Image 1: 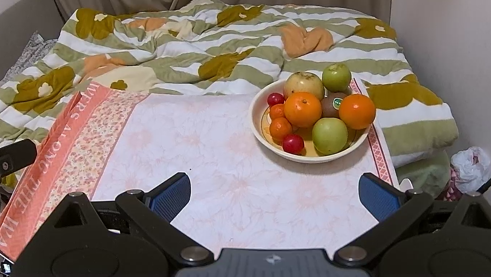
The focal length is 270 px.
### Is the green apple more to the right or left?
right

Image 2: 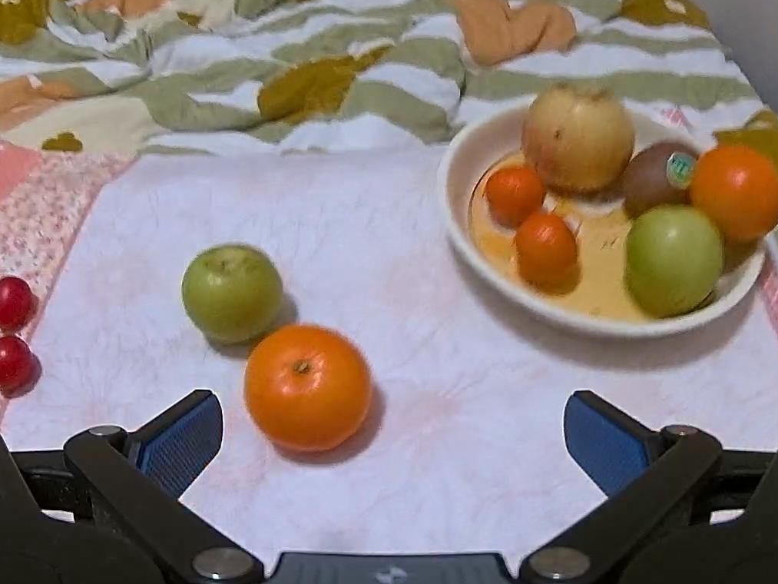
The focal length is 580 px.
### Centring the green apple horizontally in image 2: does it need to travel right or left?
right

